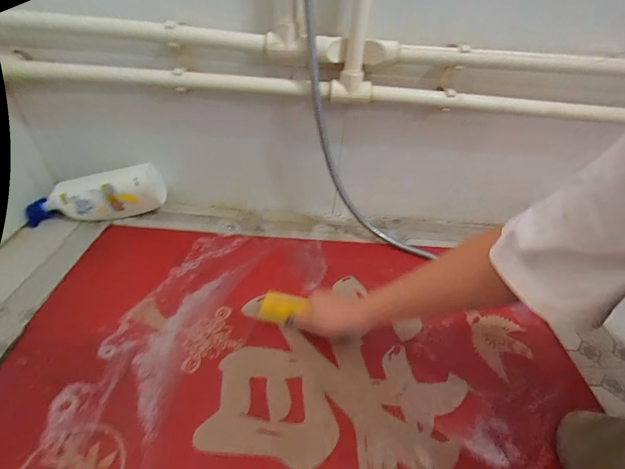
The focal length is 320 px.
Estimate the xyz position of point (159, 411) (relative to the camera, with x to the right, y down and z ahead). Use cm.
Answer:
(-18.6, 21.5, 38.5)

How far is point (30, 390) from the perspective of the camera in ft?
1.310

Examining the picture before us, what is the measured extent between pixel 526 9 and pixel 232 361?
75.2 cm

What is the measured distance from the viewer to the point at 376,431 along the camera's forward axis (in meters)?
0.384

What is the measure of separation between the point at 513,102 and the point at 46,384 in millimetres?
811

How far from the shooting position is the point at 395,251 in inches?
25.02

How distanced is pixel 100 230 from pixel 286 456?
515 mm

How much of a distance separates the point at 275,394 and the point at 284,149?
0.445 m

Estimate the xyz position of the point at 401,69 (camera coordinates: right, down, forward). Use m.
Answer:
(0.146, -0.272, 0.524)

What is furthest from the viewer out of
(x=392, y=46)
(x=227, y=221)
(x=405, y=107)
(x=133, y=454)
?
(x=227, y=221)

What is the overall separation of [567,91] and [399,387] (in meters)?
0.575

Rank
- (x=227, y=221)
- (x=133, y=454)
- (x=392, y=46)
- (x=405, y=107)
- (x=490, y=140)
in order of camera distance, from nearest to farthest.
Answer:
1. (x=133, y=454)
2. (x=392, y=46)
3. (x=405, y=107)
4. (x=490, y=140)
5. (x=227, y=221)

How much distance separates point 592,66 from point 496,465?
2.009 ft

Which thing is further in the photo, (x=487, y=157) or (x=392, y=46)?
(x=487, y=157)

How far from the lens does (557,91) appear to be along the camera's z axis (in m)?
0.556

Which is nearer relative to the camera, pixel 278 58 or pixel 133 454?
pixel 133 454

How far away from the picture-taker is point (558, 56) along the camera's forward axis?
0.504 metres

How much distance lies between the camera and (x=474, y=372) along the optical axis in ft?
1.488

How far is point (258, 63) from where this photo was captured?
53.2 centimetres

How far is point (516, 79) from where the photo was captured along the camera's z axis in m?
0.534

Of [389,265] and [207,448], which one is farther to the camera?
[389,265]

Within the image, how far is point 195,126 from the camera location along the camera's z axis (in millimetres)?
592

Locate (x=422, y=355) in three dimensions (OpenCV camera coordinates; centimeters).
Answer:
(16.3, 17.9, 47.0)
